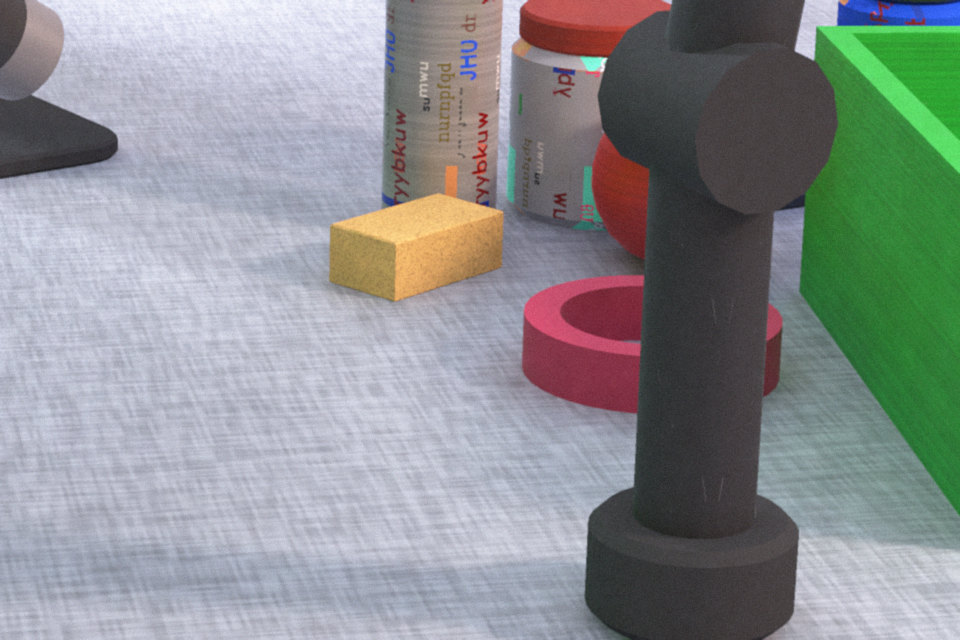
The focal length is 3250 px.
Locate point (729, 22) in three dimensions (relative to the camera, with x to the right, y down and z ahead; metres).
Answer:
(0.078, -0.093, 1.014)

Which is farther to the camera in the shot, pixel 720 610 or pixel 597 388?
pixel 597 388

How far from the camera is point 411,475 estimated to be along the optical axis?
3.965 ft

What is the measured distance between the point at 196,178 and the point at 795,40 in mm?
595

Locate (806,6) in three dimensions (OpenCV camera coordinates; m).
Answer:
(0.198, -0.190, 1.973)

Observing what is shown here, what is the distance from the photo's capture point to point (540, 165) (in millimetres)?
1508

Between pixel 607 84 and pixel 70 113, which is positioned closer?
pixel 607 84

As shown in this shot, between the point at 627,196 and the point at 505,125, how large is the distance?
26.7 centimetres

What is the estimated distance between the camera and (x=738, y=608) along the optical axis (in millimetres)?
1060

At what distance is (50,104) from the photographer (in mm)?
1661

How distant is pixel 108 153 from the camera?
1.599 m

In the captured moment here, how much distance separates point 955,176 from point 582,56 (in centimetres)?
33.4

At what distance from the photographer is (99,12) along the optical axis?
74.83 inches

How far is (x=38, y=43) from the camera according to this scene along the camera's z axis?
937 mm

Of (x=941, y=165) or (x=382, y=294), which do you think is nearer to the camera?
(x=941, y=165)

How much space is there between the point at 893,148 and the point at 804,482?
146mm

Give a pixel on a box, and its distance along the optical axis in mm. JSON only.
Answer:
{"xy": [415, 247], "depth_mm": 1405}

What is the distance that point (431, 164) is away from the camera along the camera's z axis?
1470mm
